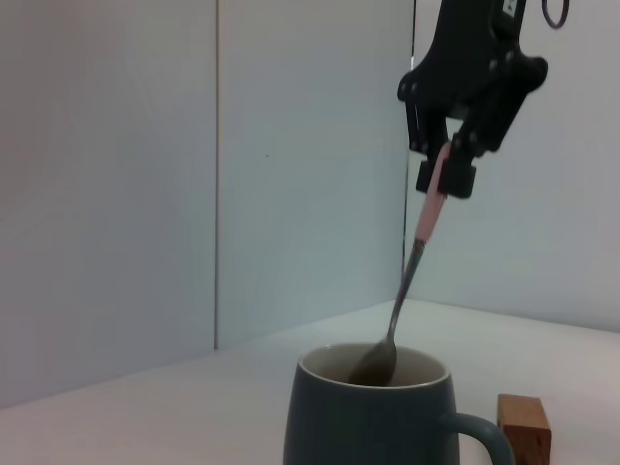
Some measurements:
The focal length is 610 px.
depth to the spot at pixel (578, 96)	83.1 cm
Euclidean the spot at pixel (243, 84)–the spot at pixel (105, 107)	17.6 cm
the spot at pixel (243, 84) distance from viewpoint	65.5 cm
